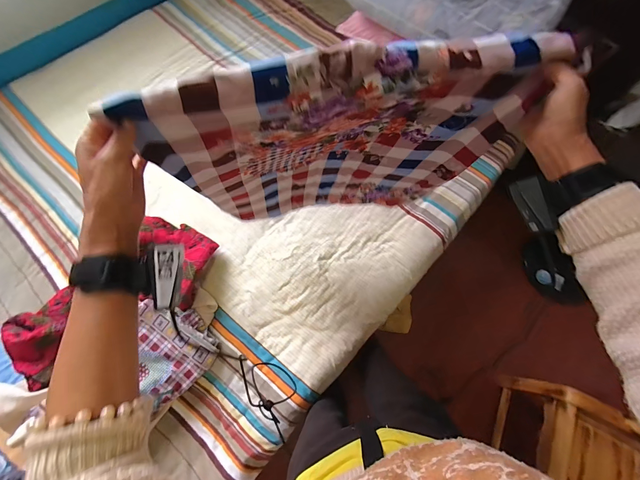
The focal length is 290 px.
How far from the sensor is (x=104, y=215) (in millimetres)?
278

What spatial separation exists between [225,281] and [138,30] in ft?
3.686

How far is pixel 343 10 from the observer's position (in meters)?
1.325

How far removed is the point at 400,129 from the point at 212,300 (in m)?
0.730

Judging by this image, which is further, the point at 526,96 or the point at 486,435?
the point at 486,435

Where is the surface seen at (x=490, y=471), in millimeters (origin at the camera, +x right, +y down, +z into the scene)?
(147, 200, 247)

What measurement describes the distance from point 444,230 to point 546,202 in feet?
2.347

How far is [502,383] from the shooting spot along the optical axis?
1175 mm

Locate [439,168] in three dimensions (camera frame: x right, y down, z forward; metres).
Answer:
(0.241, -0.144, 0.578)

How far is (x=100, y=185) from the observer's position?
0.278 meters

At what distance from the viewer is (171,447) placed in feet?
2.545

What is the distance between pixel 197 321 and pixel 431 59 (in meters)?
0.842

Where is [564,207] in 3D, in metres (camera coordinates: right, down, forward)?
(0.286, -0.038, 0.335)

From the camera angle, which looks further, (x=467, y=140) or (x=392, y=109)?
(x=467, y=140)

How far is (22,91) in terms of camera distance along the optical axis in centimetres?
105.1

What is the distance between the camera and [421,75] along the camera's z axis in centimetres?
34.5

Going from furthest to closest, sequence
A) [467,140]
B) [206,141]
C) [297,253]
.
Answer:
[297,253] → [467,140] → [206,141]

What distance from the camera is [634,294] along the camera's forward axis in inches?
11.15

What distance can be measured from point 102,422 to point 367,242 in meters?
0.879

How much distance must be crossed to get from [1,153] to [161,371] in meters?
0.949

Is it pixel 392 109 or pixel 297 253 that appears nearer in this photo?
pixel 392 109

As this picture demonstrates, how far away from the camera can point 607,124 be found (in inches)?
45.36

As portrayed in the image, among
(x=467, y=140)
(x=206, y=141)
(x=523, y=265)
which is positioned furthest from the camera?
(x=523, y=265)
